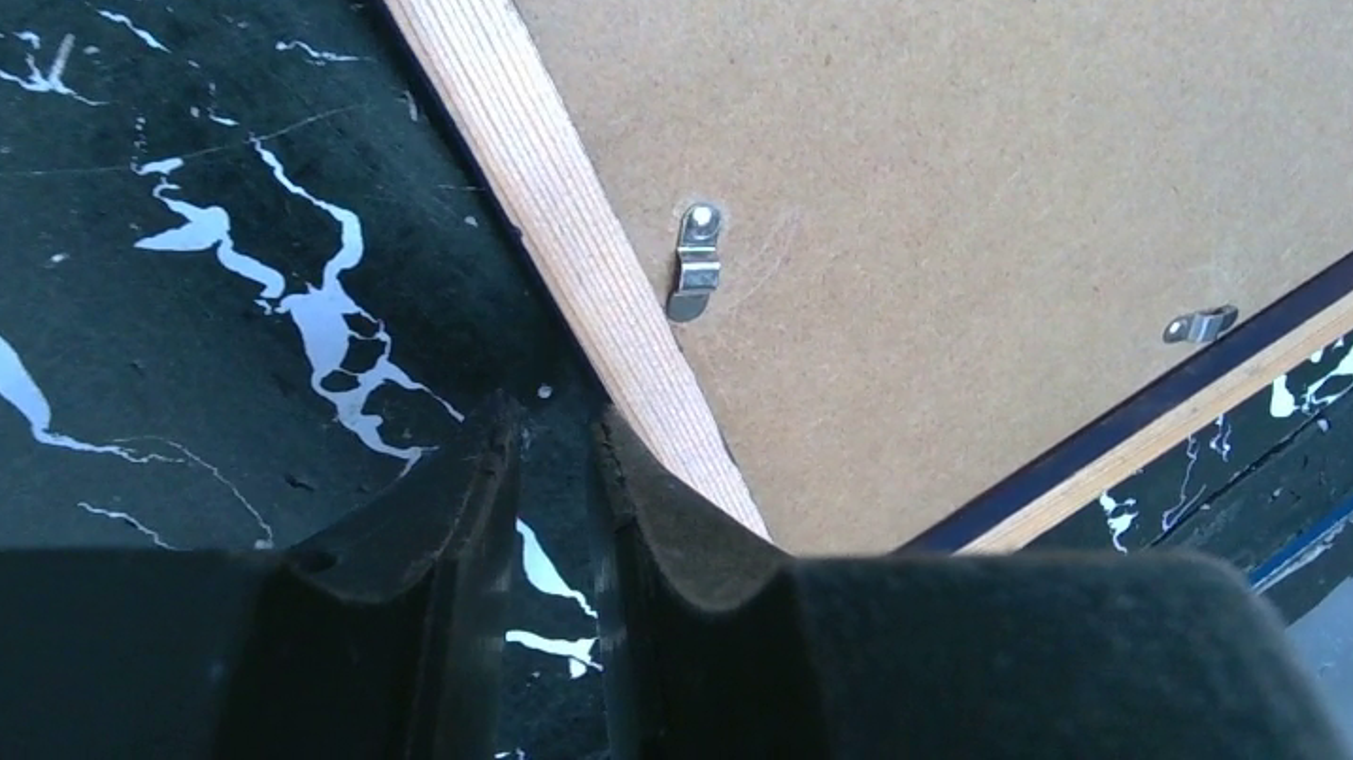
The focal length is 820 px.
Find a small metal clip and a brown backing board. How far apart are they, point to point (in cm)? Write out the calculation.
Small metal clip: at (702, 217), depth: about 14.4 cm
Brown backing board: at (997, 70), depth: about 14.9 cm
Gap in the image plane: about 6.2 cm
Depth gap = 14.9 - 14.4 = 0.5 cm
Total distance = sqrt(gap in the image plane^2 + depth gap^2) = sqrt(6.2^2 + 0.5^2) = 6.2 cm
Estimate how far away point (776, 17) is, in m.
0.13
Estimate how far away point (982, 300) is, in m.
0.18
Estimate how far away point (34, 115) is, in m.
0.11
